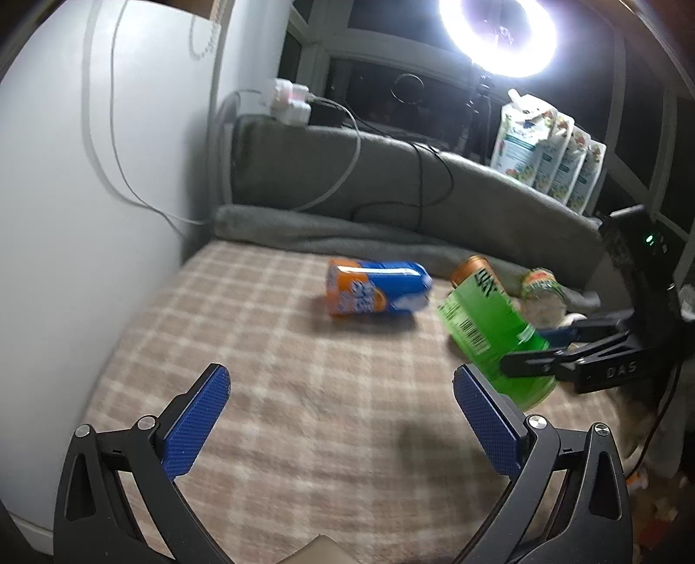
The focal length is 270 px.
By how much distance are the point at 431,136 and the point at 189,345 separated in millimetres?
1198

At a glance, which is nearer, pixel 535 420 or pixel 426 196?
pixel 535 420

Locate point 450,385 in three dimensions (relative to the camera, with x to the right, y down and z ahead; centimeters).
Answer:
(11.7, 10.5, 26.2)

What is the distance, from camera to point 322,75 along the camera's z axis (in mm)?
850

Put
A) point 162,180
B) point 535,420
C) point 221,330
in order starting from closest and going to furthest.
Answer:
1. point 535,420
2. point 221,330
3. point 162,180

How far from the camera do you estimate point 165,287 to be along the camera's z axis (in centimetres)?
30.1

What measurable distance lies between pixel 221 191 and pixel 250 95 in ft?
0.792

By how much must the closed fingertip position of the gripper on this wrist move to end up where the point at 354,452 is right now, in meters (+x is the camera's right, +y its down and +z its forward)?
(0.010, 0.099, 0.058)

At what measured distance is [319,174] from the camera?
1.317ft

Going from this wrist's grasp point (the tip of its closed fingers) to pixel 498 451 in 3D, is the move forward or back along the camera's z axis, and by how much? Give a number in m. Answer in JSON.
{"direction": "back", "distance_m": 0.067}

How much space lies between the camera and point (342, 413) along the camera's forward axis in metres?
0.217

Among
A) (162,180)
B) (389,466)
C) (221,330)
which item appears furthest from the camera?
(162,180)

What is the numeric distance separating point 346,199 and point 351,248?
0.279 feet

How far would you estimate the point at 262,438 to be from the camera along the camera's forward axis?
18.3 centimetres

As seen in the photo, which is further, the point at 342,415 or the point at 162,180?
the point at 162,180

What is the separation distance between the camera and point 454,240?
44.4 centimetres

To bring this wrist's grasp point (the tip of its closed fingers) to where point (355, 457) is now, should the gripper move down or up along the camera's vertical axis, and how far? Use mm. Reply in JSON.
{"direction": "down", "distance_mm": 102}

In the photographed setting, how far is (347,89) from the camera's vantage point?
2.998 feet

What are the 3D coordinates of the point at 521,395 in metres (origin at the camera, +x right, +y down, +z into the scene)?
(0.128, 0.077, 0.149)

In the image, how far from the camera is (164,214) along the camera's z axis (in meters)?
0.327

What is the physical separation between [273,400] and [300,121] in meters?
0.377

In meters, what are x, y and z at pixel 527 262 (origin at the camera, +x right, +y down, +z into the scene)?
(0.373, -0.053, 0.447)

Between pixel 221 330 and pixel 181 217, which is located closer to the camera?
pixel 221 330

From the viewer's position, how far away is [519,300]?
16.56 inches

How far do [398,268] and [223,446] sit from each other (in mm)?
259

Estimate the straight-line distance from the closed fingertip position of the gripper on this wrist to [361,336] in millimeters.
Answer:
172

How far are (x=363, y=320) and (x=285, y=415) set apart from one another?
154 mm
